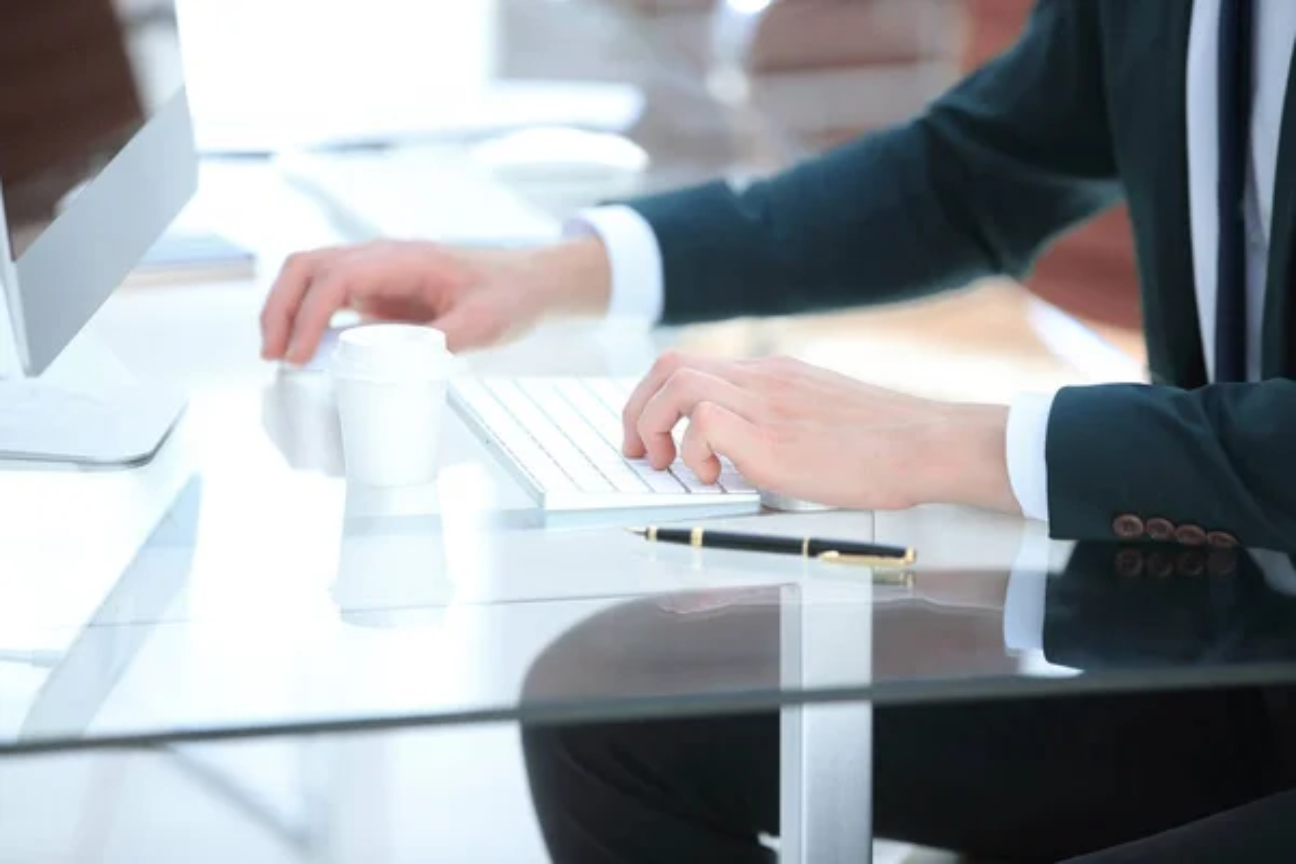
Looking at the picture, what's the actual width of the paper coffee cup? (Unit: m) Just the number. 0.05
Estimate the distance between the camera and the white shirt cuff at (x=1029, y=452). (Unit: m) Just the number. 1.56
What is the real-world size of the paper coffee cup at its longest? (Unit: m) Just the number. 0.08
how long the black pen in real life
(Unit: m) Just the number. 0.14
